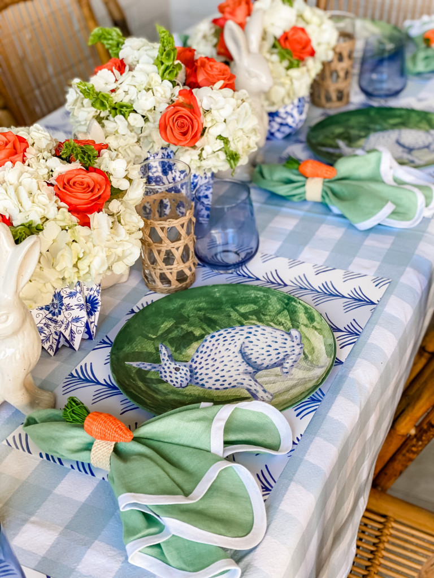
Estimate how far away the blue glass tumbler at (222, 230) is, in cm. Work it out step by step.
Edge pixels: (227, 180), (227, 270)
Actual size ≈ 15.5 cm
Size in pixels = 270 - 180 = 90 px
Focal length ≈ 570 px
Depth = focal length * actual size / size in pixels = 570 * 15.5 / 90 = 98.2 cm
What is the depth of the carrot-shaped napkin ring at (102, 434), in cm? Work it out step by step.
Edge pixels: (70, 397), (128, 442)
Actual size ≈ 8.6 cm
Size in pixels = sqrt((128 - 70)^2 + (442 - 397)^2) = 73 px
Depth = focal length * actual size / size in pixels = 570 * 8.6 / 73 = 67.2 cm
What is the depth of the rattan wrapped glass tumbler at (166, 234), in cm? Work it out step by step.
Edge pixels: (159, 158), (171, 292)
Actual size ≈ 22.4 cm
Size in pixels = sqrt((171 - 159)^2 + (292 - 158)^2) = 135 px
Depth = focal length * actual size / size in pixels = 570 * 22.4 / 135 = 94.6 cm
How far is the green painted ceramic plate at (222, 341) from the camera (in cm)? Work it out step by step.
Edge pixels: (109, 352), (335, 344)
Actual size ≈ 33.0 cm
Size in pixels = sqrt((335 - 109)^2 + (352 - 344)^2) = 226 px
Depth = focal length * actual size / size in pixels = 570 * 33.0 / 226 = 83.2 cm
